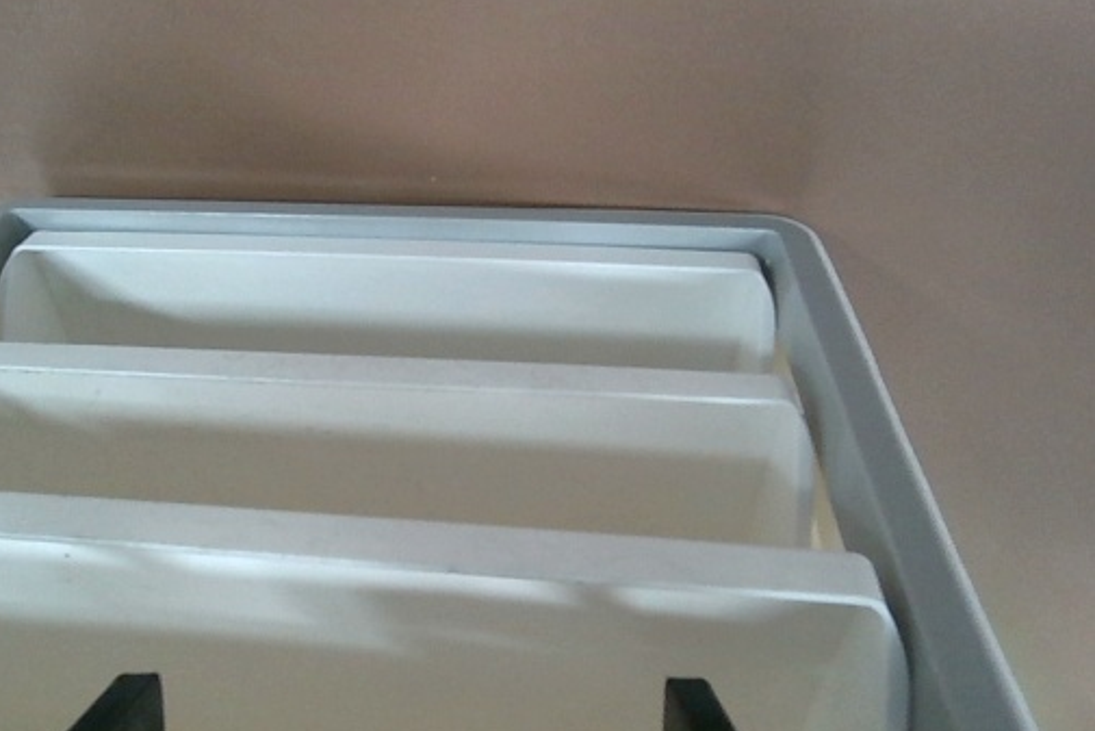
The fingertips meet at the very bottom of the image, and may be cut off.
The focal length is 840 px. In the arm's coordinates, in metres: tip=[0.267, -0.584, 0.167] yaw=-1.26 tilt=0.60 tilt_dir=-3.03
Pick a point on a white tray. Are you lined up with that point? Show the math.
White tray: at (512, 445)
Spot straight below the gripper: (430, 647)
Gap right in the picture ≈ 0.011 m
Gap up in the picture ≈ -0.001 m
Picture right, in the arm's axes = (cos(yaw), sin(yaw)) = (cos(-1.26), sin(-1.26)) = (0.306, -0.952)
Picture up, in the arm's axes = (-sin(yaw), cos(yaw)) = (0.952, 0.306)
Move = gap right × picture right + gap up × picture up = 0.011 × (0.306, -0.952) + (-0.001) × (0.952, 0.306) = (0.002, -0.011) m
Goal = tip + move = (0.267, -0.584) + (0.002, -0.011) = (0.269, -0.595) m
Distance to move = √(0.002² + (-0.011)²) = 0.011 m
Lined up (within 0.02 m)? 0.011 < 0.02, so yes
